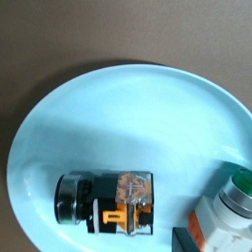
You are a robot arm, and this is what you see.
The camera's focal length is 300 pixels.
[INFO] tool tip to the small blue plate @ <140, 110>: 8.8 centimetres.
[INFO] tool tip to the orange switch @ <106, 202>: 3.7 centimetres.
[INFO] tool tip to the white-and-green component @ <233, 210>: 10.1 centimetres.
